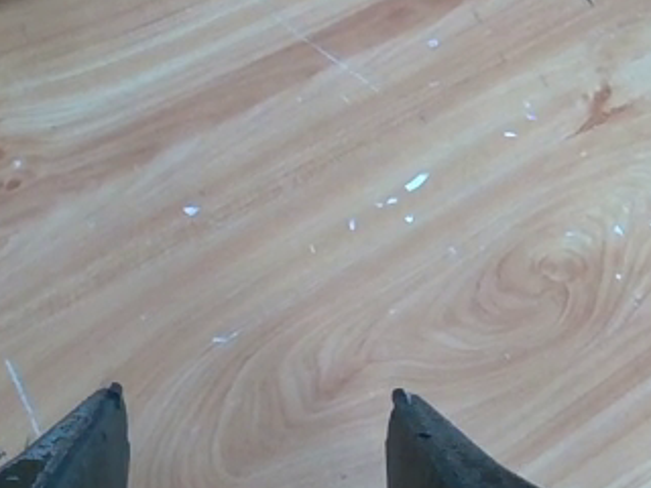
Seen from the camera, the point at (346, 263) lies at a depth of twenty-six centimetres.
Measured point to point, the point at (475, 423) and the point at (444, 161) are eight centimetres apart.
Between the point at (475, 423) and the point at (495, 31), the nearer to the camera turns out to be the point at (475, 423).
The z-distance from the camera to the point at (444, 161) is twenty-eight centimetres.
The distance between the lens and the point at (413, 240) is twenty-six centimetres.
